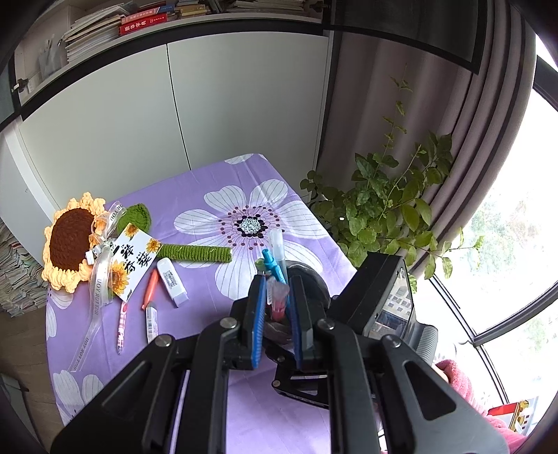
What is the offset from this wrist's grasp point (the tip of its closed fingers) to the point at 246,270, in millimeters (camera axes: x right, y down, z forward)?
(-48, 25, 170)

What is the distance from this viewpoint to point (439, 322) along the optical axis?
83.0 centimetres

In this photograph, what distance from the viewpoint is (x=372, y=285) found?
4.86 inches

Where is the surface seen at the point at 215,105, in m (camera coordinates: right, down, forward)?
(-0.190, -0.362, 0.536)

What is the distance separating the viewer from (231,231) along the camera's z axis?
1.123ft

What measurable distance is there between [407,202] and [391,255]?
1.597ft

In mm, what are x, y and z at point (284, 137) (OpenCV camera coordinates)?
(17, -340, 747)

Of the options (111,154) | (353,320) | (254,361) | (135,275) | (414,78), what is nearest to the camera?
(254,361)

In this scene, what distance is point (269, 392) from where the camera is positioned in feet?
0.64

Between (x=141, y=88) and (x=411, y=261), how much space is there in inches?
34.91

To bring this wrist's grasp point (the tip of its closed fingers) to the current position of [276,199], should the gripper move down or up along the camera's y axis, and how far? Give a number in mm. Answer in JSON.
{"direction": "up", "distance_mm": 88}

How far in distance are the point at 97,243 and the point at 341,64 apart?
34.84 inches

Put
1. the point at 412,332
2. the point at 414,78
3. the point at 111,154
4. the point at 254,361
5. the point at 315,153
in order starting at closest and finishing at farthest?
the point at 254,361, the point at 412,332, the point at 414,78, the point at 111,154, the point at 315,153

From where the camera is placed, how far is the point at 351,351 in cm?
6.1

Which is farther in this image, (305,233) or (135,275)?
(305,233)

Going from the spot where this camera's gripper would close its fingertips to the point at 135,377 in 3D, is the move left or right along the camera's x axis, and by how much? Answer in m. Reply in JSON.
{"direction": "left", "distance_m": 0.048}

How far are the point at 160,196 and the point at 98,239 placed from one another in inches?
6.74

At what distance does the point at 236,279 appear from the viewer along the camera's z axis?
289mm

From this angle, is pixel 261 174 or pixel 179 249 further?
pixel 261 174

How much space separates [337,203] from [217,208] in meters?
0.39

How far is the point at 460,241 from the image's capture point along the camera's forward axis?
1.534 ft

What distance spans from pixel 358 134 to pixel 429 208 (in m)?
0.38

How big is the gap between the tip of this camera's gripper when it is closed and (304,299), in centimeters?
3.6

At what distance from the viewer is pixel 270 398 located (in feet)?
0.62

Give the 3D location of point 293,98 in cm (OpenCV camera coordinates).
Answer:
(4.6, -44.5, 63.7)

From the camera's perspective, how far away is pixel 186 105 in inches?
19.34

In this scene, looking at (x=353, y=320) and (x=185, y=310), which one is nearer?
(x=353, y=320)
